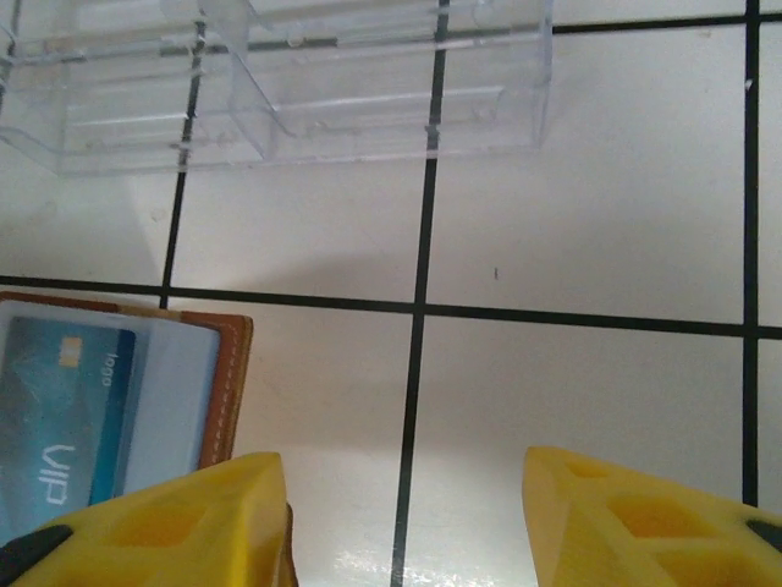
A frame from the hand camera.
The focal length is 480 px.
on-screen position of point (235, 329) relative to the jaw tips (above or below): above
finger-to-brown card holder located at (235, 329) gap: 103 mm
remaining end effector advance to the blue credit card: 77 mm
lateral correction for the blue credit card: left
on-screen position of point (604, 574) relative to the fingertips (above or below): below
